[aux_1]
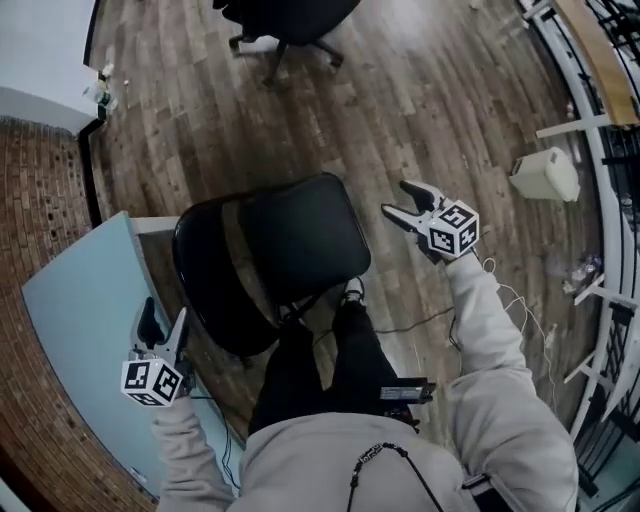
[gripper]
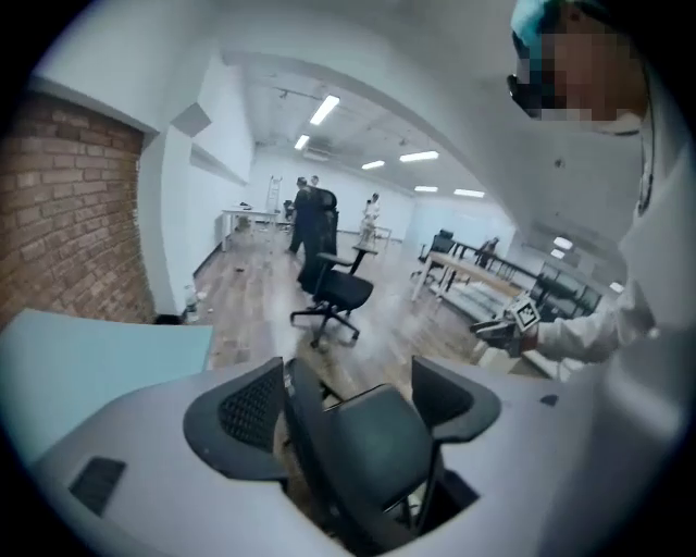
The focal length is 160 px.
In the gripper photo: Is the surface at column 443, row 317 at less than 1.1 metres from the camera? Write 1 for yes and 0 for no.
0
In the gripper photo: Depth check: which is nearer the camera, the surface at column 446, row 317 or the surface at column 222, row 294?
surface at column 222, row 294
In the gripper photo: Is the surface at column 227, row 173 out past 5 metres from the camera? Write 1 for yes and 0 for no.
0
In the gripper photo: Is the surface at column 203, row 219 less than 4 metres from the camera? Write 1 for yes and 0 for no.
1
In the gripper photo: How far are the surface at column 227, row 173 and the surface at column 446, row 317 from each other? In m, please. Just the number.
4.70
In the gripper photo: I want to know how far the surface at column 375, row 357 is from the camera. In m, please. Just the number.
1.29
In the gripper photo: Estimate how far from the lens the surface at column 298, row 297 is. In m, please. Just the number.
1.89
